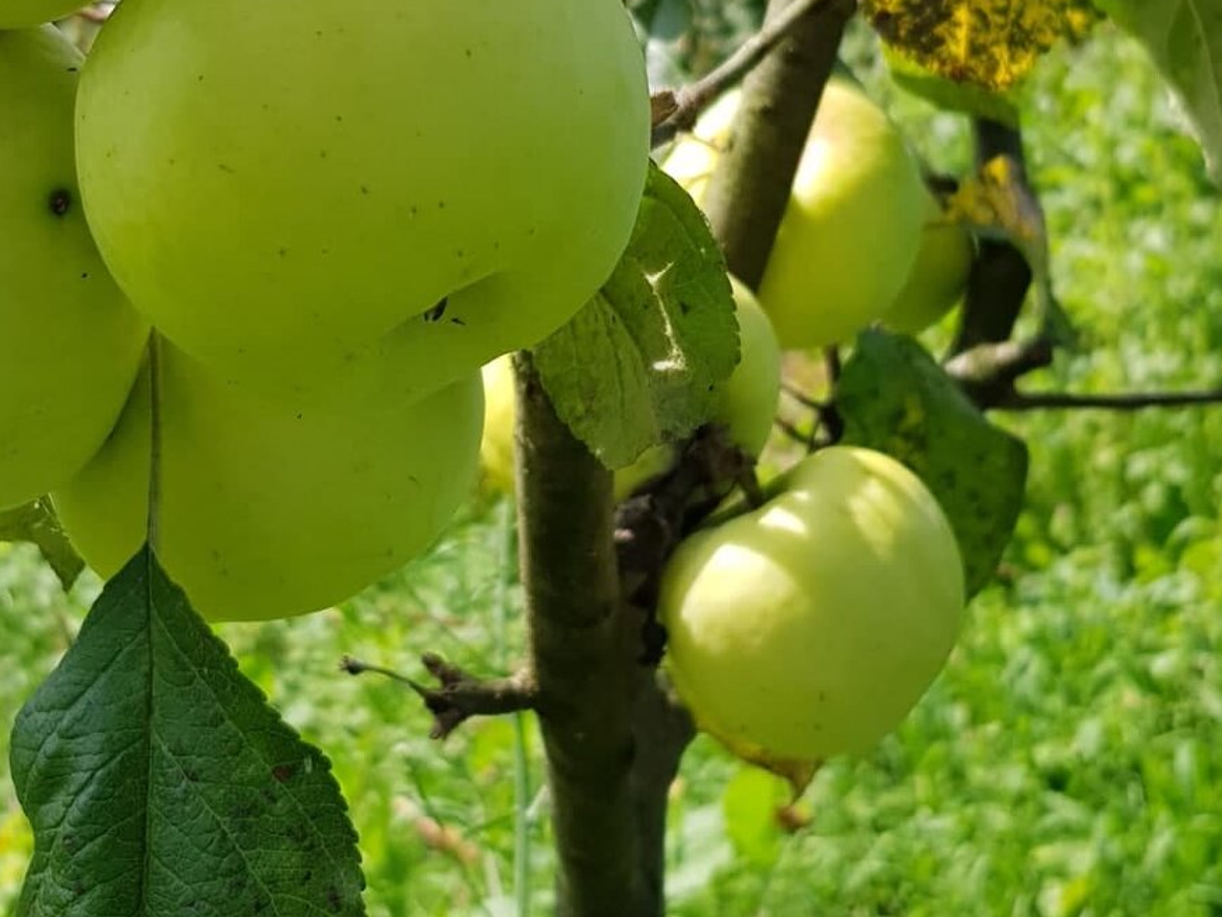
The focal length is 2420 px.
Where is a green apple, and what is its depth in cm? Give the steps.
Pixel: (363, 129)
Endpoints: (98, 229), (629, 28)
Size in pixels = √((629 − 98)² + (229 − 28)²) = 568 px
Real size ≈ 7.2 cm
Depth = focal length × real size ÷ size in pixels = 2420 × 7.2 ÷ 568 = 30.7 cm
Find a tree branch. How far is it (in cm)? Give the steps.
Pixel: (455, 691)
Endpoints: (341, 667), (536, 705)
Size in pixels = √((536 − 341)² + (705 − 667)²) = 199 px
Real size ≈ 3.9 cm
Depth = focal length × real size ÷ size in pixels = 2420 × 3.9 ÷ 199 = 47.4 cm
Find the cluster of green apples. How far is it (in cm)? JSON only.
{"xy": [152, 169], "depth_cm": 30.7}
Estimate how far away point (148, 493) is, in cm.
36.8
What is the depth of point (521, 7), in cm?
30.9
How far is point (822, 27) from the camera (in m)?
0.53
